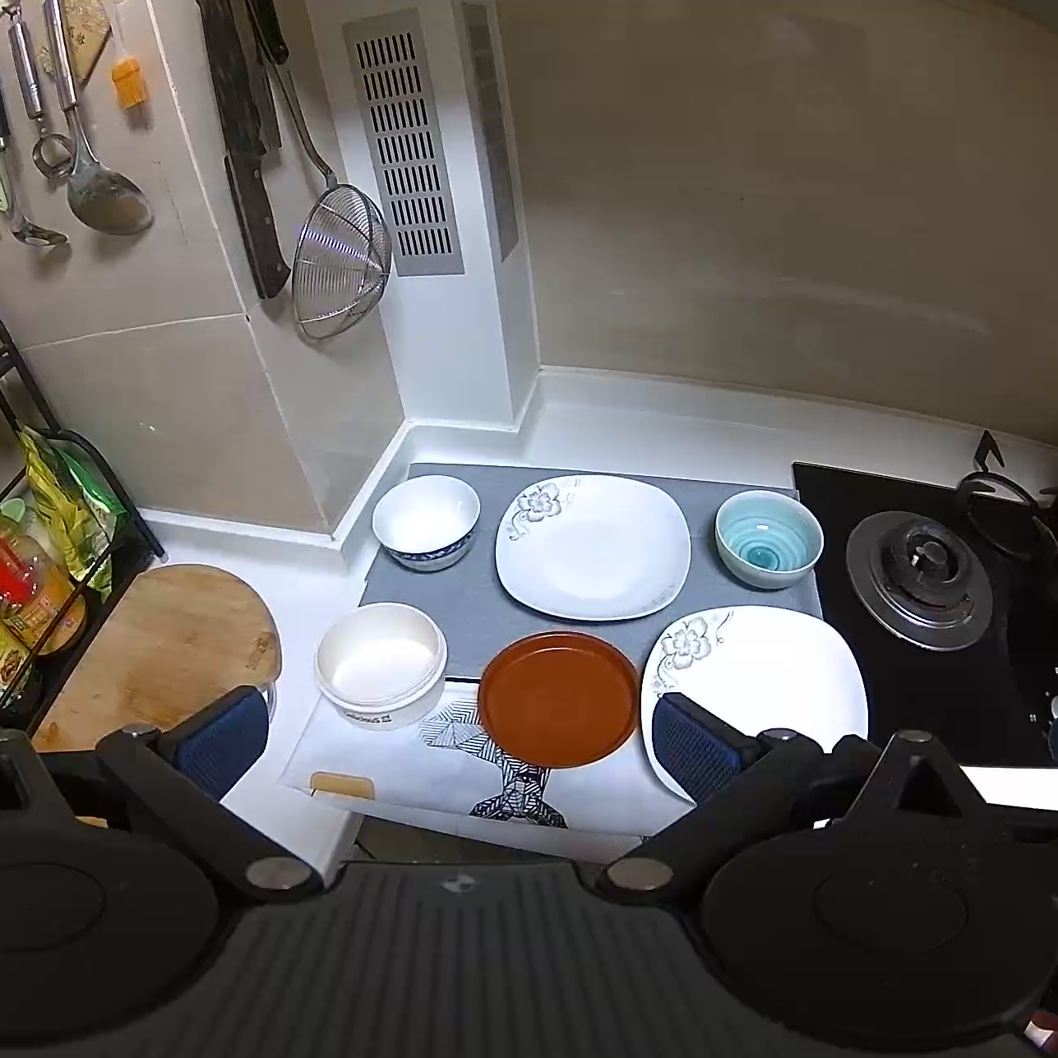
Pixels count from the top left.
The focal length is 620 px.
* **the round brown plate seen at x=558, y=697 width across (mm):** 143
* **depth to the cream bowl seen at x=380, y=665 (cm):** 57.7
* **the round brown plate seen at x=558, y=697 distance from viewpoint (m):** 0.533
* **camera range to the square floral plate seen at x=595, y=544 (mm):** 654
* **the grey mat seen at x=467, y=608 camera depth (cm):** 62.0
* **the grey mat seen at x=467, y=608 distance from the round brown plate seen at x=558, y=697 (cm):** 13.8
